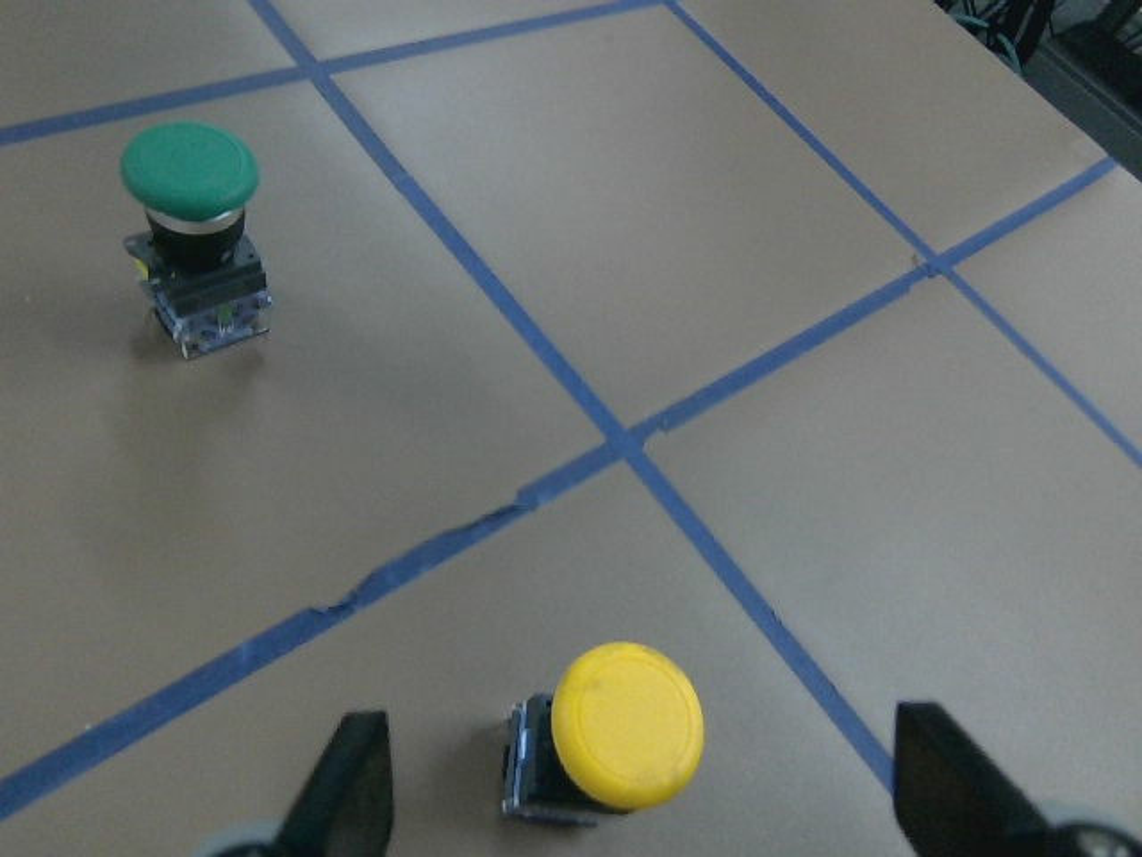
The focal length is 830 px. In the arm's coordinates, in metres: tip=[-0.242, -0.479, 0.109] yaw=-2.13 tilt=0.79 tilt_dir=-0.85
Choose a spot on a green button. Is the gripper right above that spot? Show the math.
Green button: pixel (188, 170)
Going straight down, the gripper lands at: (582, 777)
Gap right in the image ≈ -0.123 m
Gap up in the image ≈ 0.163 m
Image right, in the arm's axes = (cos(yaw), sin(yaw)) = (cos(-2.13), sin(-2.13)) = (-0.531, -0.848)
Image up, in the arm's axes = (-sin(yaw), cos(yaw)) = (0.848, -0.531)
Move = gap right * image right + gap up * image up = -0.123 * (-0.531, -0.848) + 0.163 * (0.848, -0.531) = (0.204, 0.018) m
Target = tip + move = (-0.242, -0.479) + (0.204, 0.018) = (-0.038, -0.461) m
Distance to move = sqrt(0.204^2 + 0.018^2) = 0.205 m
Lined up (within 0.02 m)? 0.205 >= 0.02, so no
